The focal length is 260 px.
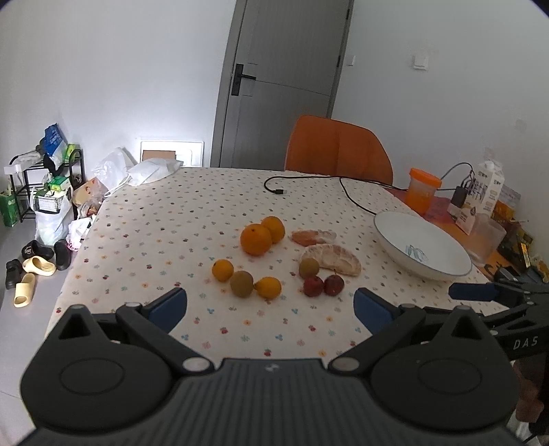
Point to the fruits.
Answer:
[308,267]

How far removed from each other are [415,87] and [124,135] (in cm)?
185.6

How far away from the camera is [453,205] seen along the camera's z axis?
70.6cm

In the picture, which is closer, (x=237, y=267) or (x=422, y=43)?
(x=237, y=267)

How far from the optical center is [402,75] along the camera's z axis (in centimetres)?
111.5

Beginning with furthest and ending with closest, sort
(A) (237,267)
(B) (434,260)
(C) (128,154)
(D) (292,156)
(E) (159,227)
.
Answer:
1. (C) (128,154)
2. (D) (292,156)
3. (B) (434,260)
4. (E) (159,227)
5. (A) (237,267)

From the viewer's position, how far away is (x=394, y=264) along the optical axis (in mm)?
378

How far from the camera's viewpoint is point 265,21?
134.2cm

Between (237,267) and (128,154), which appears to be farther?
(128,154)

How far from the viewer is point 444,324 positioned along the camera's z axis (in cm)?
6.9

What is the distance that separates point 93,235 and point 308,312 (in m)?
0.307

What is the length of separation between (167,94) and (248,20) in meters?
0.765

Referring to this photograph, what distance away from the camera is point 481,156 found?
75.6 cm

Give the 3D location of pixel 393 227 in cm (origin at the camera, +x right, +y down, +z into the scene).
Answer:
(23.4, -0.4, 45.4)

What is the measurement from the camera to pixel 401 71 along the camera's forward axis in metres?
1.115

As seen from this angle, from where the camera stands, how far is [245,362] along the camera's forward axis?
0.060 meters

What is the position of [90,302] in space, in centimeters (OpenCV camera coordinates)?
(-19.0, 7.7, 20.9)

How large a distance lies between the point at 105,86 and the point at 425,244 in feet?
6.328

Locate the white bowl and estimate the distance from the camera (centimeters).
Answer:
[423, 251], 42.3 centimeters
